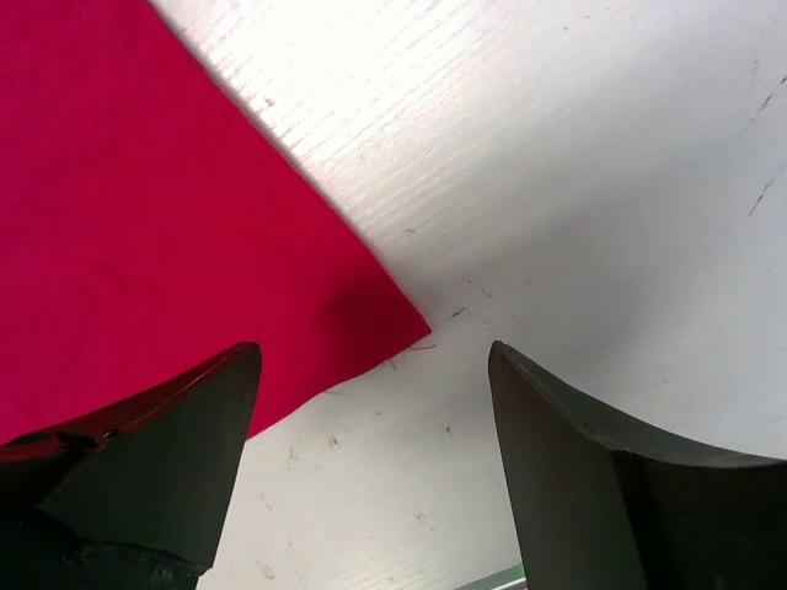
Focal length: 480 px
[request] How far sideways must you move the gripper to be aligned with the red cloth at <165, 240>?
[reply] Left by 8.3 cm
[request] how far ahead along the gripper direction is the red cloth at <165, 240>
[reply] Approximately 5.4 cm
